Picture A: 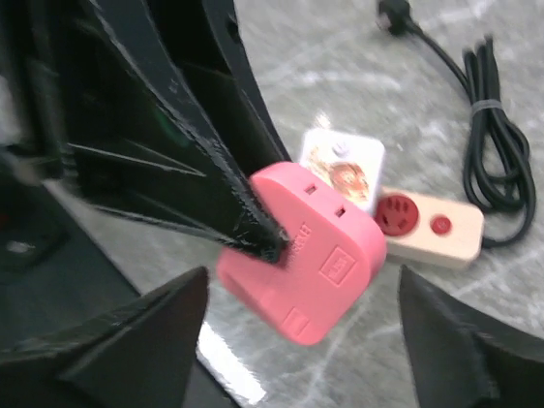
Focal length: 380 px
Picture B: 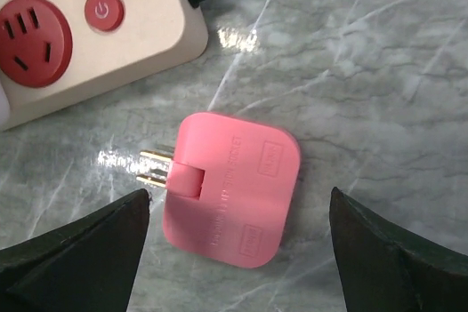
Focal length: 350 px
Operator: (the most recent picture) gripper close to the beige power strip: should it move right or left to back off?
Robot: right
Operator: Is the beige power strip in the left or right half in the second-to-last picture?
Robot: right
